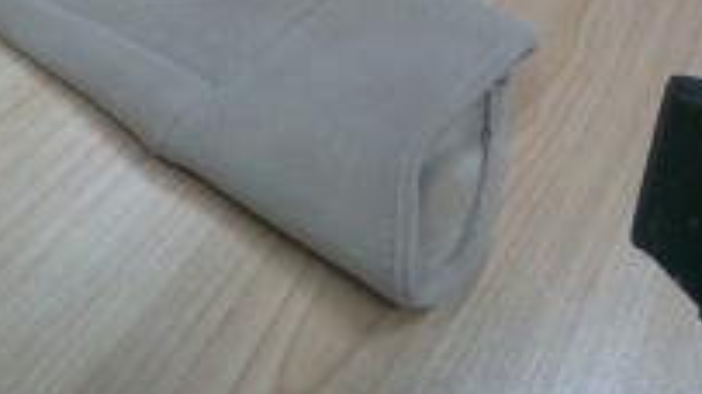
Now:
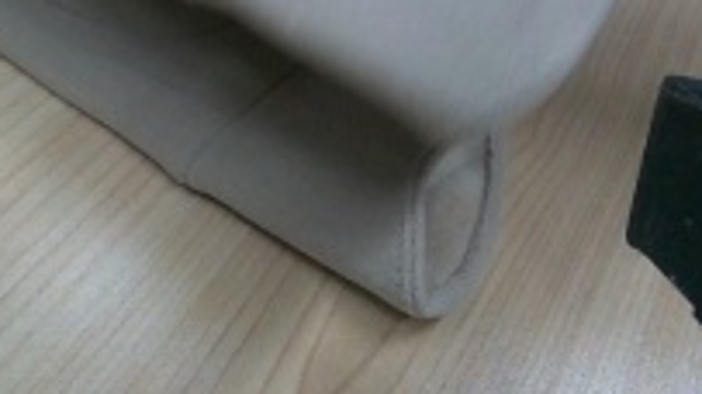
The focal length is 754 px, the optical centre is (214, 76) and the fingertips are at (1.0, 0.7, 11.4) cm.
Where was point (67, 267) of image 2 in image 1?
[29, 243]
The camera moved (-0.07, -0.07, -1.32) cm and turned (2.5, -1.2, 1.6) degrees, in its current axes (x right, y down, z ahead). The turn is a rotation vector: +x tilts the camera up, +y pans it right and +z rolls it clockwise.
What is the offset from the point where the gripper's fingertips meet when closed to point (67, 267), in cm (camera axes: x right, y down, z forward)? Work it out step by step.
Same point in image 1: (29, 243)
Lens distortion: small
Without the rotation = (29, 243) rotated by (-2.5, 1.2, -1.6) degrees = (49, 282)
Disparity in x = 49 − 67 = -18 px
Pixels from centre = 49 − 214 = -165 px
Depth = (focal length × move right − pixels from centre × move ahead) / disparity = (754 × (-0.07) − (-165) × (-1.32)) / (-18) = (-52.78 − 217.8) / (-18) = -270.58 / (-18) = 15.0 cm
Right of the camera = (x − centre x) × depth / focal length = (67 − 214) × 15.0 / 754 = -2.9 cm
Down from the camera = (y − centre y) × depth / focal length = (267 − 76) × 15.0 / 754 = 3.8 cm
Offset = (right, down, depth) − fingertips = (-2.9, 3.8, 15.0) − (1.0, 0.7, 11.4) = (-3.9, 3.1, 3.6) cm
Between the fingers? no
